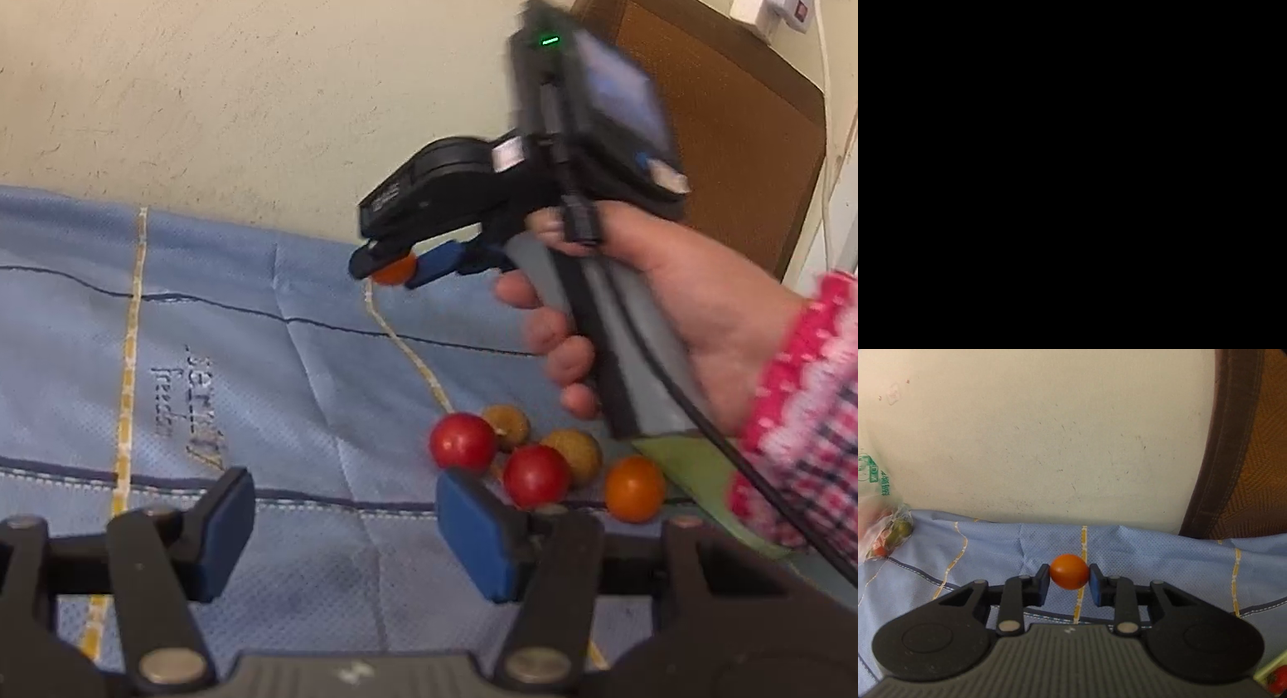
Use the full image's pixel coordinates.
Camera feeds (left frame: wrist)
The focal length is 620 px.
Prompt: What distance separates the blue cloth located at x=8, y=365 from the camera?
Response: 21.2 cm

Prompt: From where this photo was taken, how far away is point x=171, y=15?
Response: 33.2 cm

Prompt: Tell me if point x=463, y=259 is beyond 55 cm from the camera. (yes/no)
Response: no

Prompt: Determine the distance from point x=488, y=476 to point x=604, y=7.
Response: 34.7 cm

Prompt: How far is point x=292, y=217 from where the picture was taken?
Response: 43.3 cm

